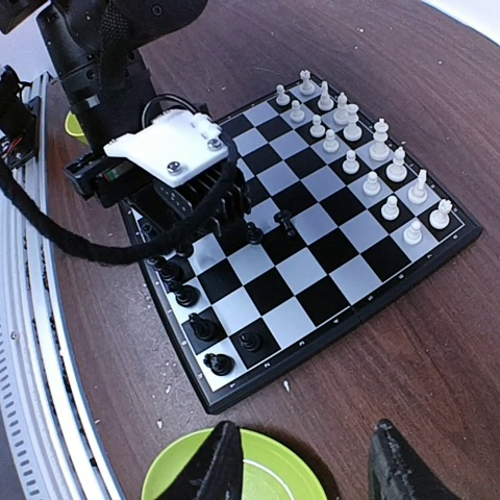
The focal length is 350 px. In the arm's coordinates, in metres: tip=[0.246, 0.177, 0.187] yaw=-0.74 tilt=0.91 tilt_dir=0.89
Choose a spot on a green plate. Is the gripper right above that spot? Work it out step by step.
Green plate: at (277, 474)
Spot straight below the gripper: (324, 428)
Offset right in the image ≈ -0.036 m
Offset up in the image ≈ -0.037 m
Image right, in the arm's axes = (cos(yaw), sin(yaw)) = (cos(-0.74), sin(-0.74)) = (0.738, -0.674)
Image up, in the arm's axes = (-sin(yaw), cos(yaw)) = (0.674, 0.738)
Move = offset right · image right + offset up · image up = -0.036 · (0.738, -0.674) + (-0.037) · (0.674, 0.738) = (-0.052, -0.003) m
New position = tip + move = (0.246, 0.177) + (-0.052, -0.003) = (0.194, 0.174) m
Distance to move = √((-0.052)² + (-0.003)²) = 0.052 m
Lined up (within 0.02 m)? 0.052 ≥ 0.02, so no
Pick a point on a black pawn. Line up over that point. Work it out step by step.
Black pawn: at (220, 364)
Spot straight below the gripper: (324, 428)
Offset right in the image ≈ -0.077 m
Offset up in the image ≈ 0.049 m
Image right, in the arm's axes = (cos(yaw), sin(yaw)) = (cos(-0.74), sin(-0.74)) = (0.738, -0.674)
Image up, in the arm's axes = (-sin(yaw), cos(yaw)) = (0.674, 0.738)
Move = offset right · image right + offset up · image up = -0.077 · (0.738, -0.674) + 0.049 · (0.674, 0.738) = (-0.024, 0.088) m
New position = tip + move = (0.246, 0.177) + (-0.024, 0.088) = (0.222, 0.265) m
Distance to move = √((-0.024)² + 0.088²) = 0.091 m
Lined up before the move (within 0.02 m)? 0.091 ≥ 0.02, so no
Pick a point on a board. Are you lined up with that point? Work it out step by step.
Board: at (303, 291)
Spot straight below the gripper: (324, 428)
Offset right in the image ≈ -0.012 m
Offset up in the image ≈ 0.108 m
Image right, in the arm's axes = (cos(yaw), sin(yaw)) = (cos(-0.74), sin(-0.74)) = (0.738, -0.674)
Image up, in the arm's axes = (-sin(yaw), cos(yaw)) = (0.674, 0.738)
Move = offset right · image right + offset up · image up = -0.012 · (0.738, -0.674) + 0.108 · (0.674, 0.738) = (0.064, 0.088) m
New position = tip + move = (0.246, 0.177) + (0.064, 0.088) = (0.310, 0.265) m
Distance to move = √(0.064² + 0.088²) = 0.109 m
Lined up (within 0.02 m)? 0.109 ≥ 0.02, so no
